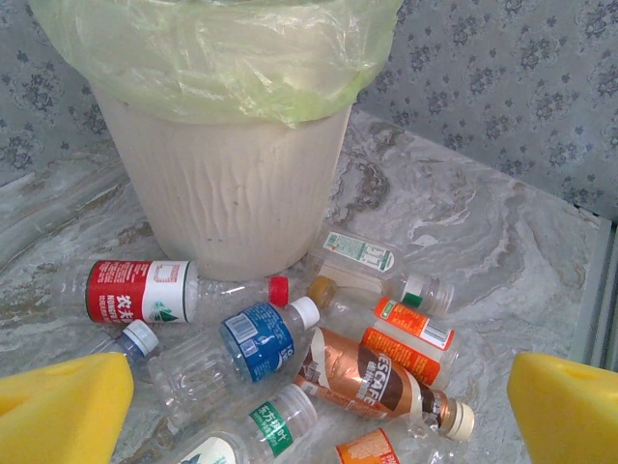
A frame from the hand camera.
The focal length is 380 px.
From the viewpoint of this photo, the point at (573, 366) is 8.1 centimetres away.
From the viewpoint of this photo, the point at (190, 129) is 26.6 centimetres away.
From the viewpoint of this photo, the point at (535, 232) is 54.8 centimetres away.
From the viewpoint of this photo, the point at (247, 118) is 25.7 centimetres away.
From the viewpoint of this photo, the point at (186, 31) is 21.0 centimetres away.
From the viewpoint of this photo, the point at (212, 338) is 33.7 centimetres away.
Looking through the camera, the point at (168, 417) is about 31.5 centimetres away.
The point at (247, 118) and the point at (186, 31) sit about 6.4 centimetres from each other.
